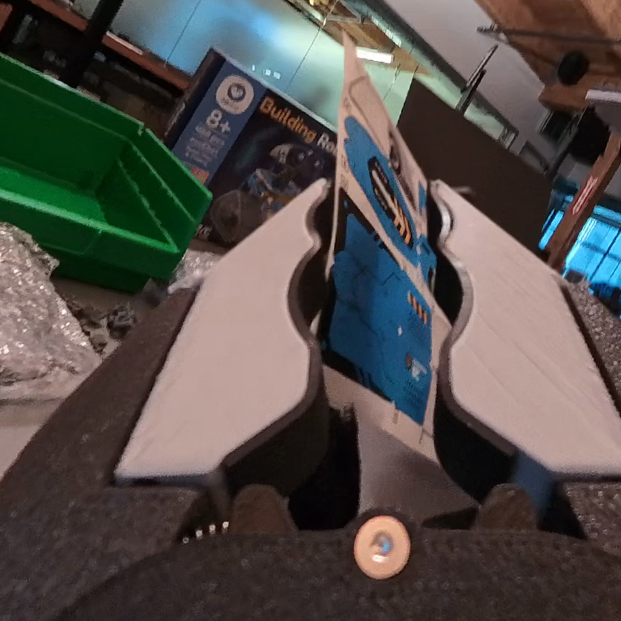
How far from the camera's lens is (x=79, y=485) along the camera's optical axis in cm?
7.1

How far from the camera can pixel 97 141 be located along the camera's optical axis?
0.598 metres

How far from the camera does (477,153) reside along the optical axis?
0.913 m

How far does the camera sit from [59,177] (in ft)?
1.978

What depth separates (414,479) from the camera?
38.4 centimetres

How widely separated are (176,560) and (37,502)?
2.2 cm

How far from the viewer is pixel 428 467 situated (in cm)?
41.3

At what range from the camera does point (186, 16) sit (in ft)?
11.934

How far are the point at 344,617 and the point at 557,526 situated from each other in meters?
0.032

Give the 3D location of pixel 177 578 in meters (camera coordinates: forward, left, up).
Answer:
(0.057, 0.012, -0.026)

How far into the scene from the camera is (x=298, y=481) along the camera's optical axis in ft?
0.266

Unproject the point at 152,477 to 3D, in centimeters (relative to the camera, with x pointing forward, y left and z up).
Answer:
(7.1, 1.9, -2.0)

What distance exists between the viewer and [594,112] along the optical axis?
1.082 meters

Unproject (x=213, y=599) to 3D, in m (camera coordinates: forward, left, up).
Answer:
(0.055, 0.008, -0.027)
